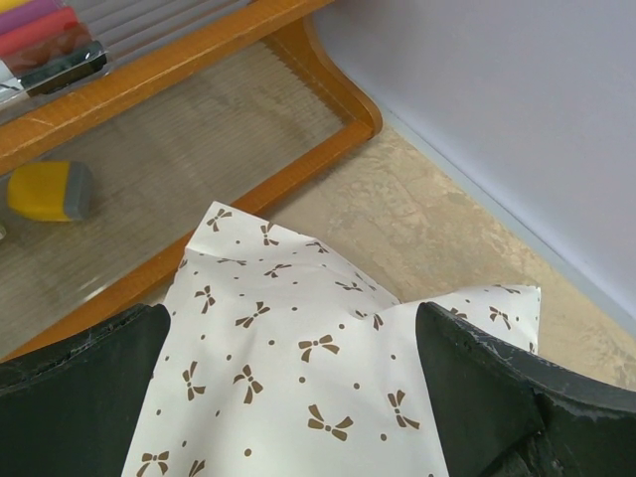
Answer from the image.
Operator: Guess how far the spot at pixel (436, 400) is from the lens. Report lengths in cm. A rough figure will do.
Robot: 13 cm or so.
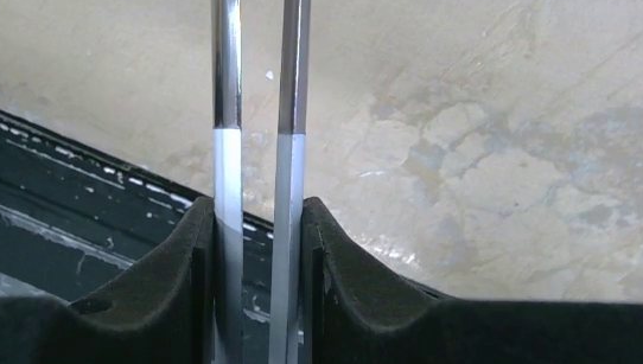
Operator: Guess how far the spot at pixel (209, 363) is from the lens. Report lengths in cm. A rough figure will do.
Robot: 11 cm or so.
